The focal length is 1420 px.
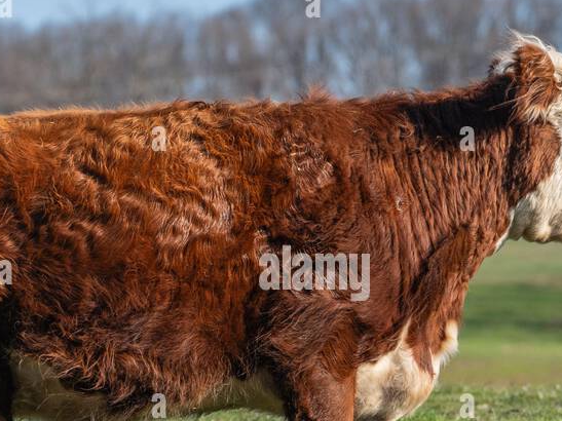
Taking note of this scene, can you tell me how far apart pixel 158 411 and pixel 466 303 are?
52.7m

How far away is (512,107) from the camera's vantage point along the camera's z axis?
8.79 meters

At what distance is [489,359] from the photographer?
108 ft

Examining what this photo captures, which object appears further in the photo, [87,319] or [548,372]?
[548,372]

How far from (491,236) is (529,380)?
17.8 metres

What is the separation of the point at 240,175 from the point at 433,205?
4.11 feet

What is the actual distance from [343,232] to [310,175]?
1.26 feet

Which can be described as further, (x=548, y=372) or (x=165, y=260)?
(x=548, y=372)

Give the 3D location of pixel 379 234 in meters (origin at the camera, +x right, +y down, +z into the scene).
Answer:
(0.57, 0.14, 8.25)

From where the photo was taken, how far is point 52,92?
8070cm

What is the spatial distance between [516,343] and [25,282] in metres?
34.9

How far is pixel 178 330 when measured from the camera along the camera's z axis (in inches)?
307

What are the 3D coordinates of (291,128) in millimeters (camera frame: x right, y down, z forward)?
(61, -475, 8360)

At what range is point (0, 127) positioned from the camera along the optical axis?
8.09 meters

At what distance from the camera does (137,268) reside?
25.4 feet

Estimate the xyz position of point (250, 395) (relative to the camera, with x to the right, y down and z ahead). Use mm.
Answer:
(-179, 1073, 8182)

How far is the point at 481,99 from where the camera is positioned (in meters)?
8.92

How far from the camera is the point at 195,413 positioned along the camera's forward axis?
826 centimetres

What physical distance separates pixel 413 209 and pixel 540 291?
55.1m

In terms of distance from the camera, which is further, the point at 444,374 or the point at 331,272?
the point at 444,374

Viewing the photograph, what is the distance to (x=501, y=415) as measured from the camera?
42.5 ft
